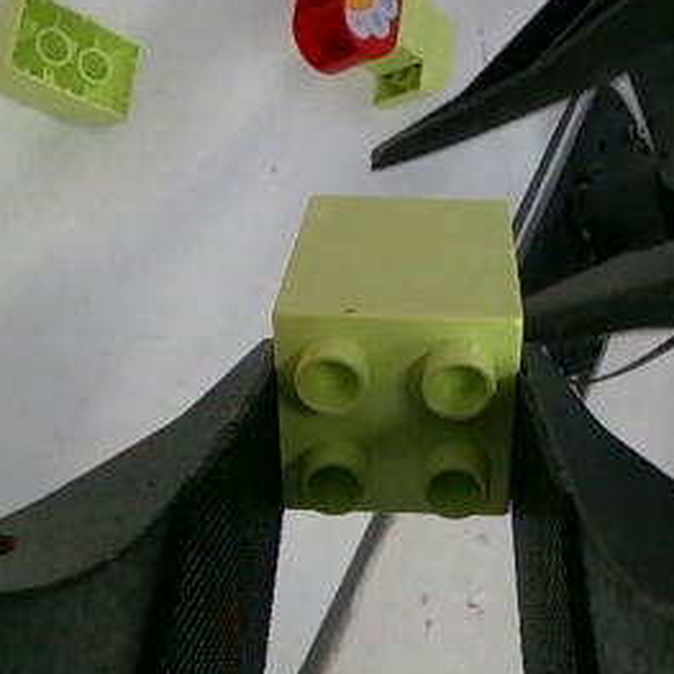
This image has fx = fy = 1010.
If depth keying removed only the more distant of the yellow-green lego at pixel (419, 67) and the studs-up green brick at pixel (401, 298), would the studs-up green brick at pixel (401, 298) stay in the picture?
Yes
First claim: the studs-up green brick at pixel (401, 298) is closer to the camera than the yellow-green lego at pixel (419, 67). Second claim: the yellow-green lego at pixel (419, 67) is closer to the camera than the studs-up green brick at pixel (401, 298). Which should be accepted, the first claim or the second claim?
The first claim
